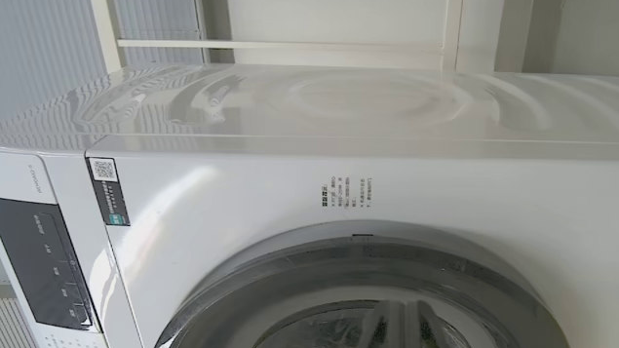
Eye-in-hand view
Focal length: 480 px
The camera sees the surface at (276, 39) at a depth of 121.6 centimetres.
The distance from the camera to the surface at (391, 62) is 119.2 centimetres.
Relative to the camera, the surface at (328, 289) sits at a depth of 42.4 centimetres.
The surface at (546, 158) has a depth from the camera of 39.2 centimetres.
